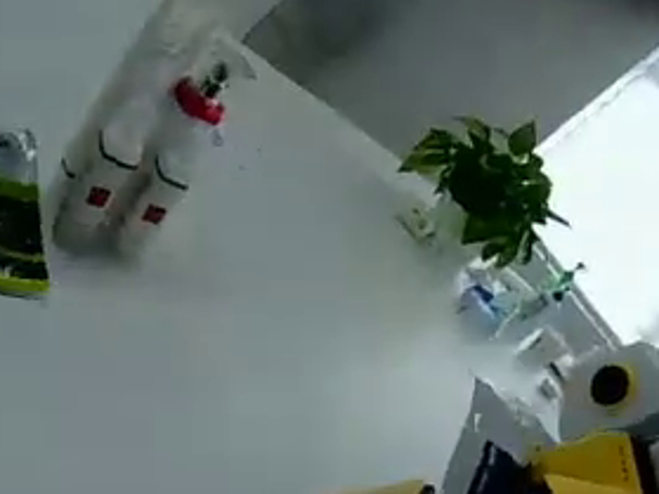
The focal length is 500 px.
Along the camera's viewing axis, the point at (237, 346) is 40.4 centimeters out.
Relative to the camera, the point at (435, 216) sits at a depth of 112.3 centimeters.
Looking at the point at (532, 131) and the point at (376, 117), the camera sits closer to the point at (532, 131).
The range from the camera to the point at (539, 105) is 246.1 centimeters.
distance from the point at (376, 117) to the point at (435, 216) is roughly 195.9 centimeters
